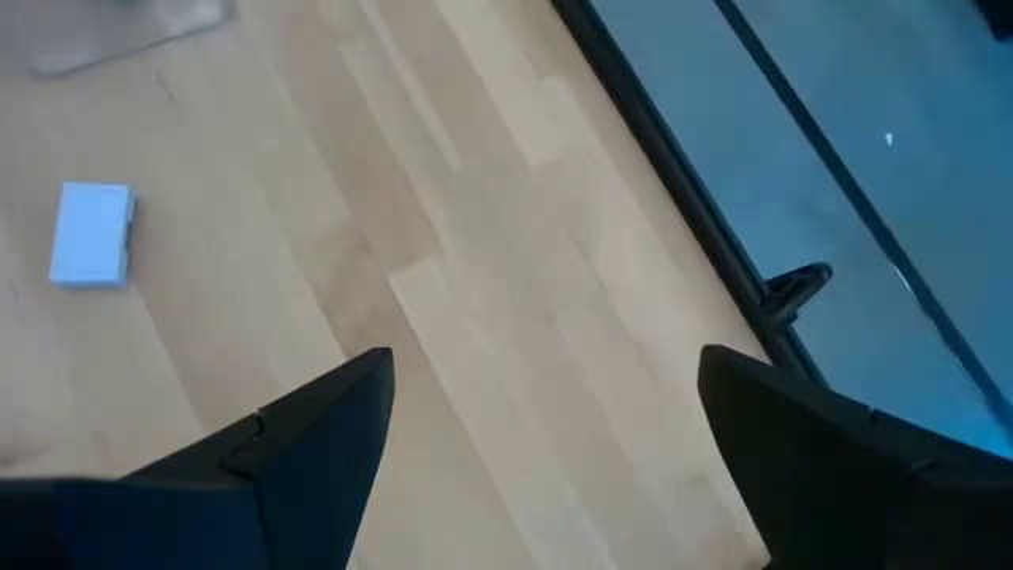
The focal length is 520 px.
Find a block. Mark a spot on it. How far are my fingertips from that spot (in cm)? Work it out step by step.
Where the fingertips would meet: pixel (554, 370), depth ≈ 10.9 cm
Block: pixel (89, 263), depth ≈ 30.5 cm
Ahead = object depth - fingertip depth = 30.5 - 10.9 = 19.6 cm
Right of the fingertips ≈ -26.0 cm
Down from the fingertips ≈ -3.0 cm
Distance = √(ahead² + right² + down²) = √(19.6² + (-26.0)² + (-3.0)²) = 32.7 cm
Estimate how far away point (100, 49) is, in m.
0.35
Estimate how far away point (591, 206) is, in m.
0.41
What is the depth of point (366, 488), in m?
0.09
